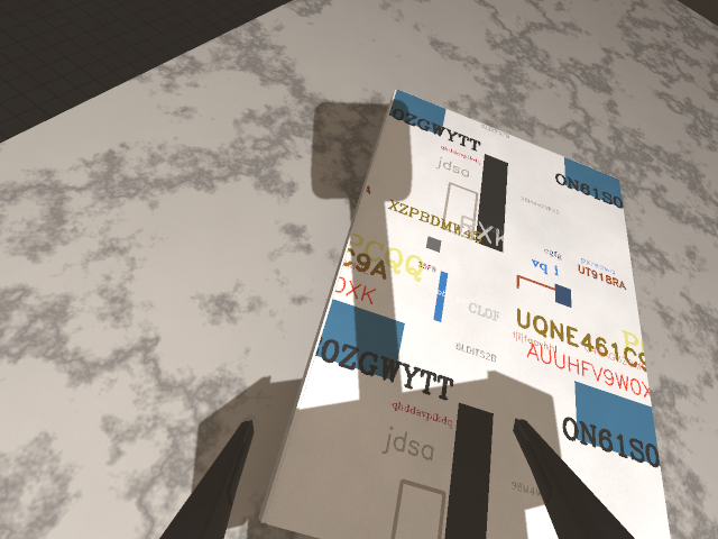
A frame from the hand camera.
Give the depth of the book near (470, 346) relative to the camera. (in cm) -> 18.5 centimetres
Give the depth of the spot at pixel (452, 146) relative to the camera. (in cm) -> 24.6 centimetres
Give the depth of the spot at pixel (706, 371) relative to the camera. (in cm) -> 24.6 centimetres
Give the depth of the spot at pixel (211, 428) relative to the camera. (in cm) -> 16.2 centimetres
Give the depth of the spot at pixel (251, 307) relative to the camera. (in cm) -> 19.0 centimetres
